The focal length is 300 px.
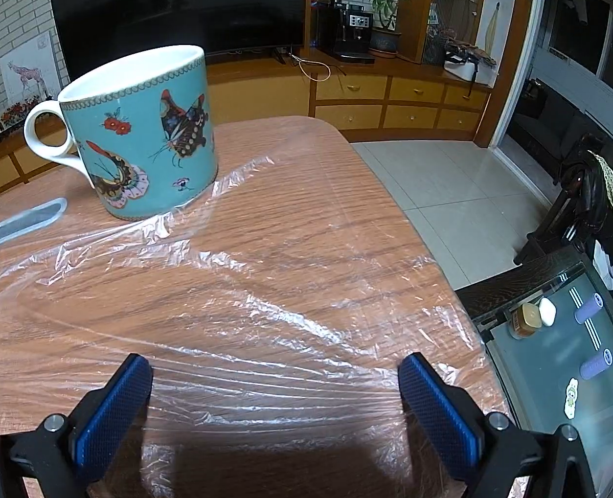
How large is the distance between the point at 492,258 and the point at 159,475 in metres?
1.510

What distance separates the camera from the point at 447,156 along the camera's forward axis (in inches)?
71.13

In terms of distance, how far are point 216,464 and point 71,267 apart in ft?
0.426

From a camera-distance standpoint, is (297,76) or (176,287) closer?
(176,287)

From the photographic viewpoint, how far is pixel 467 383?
0.353ft

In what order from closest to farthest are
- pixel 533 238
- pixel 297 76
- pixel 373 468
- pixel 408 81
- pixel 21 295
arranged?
pixel 373 468 → pixel 21 295 → pixel 533 238 → pixel 297 76 → pixel 408 81

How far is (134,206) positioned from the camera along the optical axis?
145 millimetres

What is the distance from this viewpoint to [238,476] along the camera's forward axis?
81 mm

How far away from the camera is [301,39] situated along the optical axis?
1342 millimetres

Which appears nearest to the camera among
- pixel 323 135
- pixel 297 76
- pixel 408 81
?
pixel 323 135

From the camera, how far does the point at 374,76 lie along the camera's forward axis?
1454 mm

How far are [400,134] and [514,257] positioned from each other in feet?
3.405

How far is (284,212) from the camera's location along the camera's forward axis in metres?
0.164

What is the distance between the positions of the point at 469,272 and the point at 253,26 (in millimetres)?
1556

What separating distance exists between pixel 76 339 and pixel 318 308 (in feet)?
0.374

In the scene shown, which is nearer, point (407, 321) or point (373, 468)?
point (373, 468)

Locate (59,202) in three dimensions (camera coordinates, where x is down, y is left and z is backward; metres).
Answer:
(-0.040, 0.179, -0.164)

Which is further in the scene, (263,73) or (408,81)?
(408,81)

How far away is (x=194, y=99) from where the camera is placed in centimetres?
12.9

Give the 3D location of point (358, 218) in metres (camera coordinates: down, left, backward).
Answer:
(-0.017, -0.029, -0.165)

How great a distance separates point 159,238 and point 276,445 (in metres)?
0.116

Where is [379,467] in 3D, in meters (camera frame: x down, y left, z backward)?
(0.078, -0.029, -0.086)

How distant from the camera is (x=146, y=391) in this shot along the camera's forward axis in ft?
0.299
